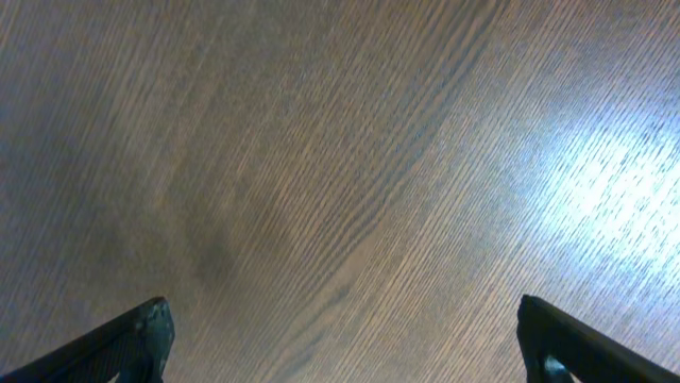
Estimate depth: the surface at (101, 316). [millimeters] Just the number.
232
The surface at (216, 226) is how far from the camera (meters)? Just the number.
0.218
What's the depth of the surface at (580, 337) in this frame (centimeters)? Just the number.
7.2
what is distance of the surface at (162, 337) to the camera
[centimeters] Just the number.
9.2
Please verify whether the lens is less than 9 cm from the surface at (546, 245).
No.
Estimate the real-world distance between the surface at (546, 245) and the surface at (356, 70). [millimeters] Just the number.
150
